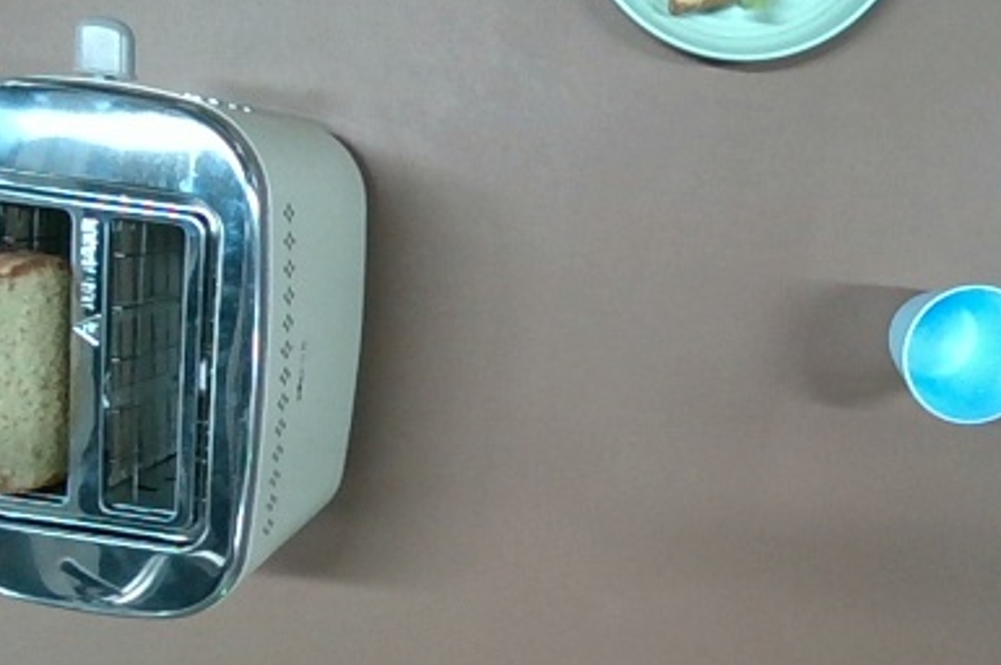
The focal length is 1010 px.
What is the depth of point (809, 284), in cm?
63.0
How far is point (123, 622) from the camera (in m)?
0.681
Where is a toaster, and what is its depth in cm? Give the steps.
Position in the image: (206, 216)
Edge pixels: (148, 87), (148, 614)
Span in the image = 614 - 87 = 527 px
Actual span ≈ 24.9 cm
Depth = focal length * actual span / span in the image = 1010 * 24.9 / 527 = 47.7 cm
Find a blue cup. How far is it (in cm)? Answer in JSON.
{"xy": [968, 349], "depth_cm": 61.0}
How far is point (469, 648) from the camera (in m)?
0.681
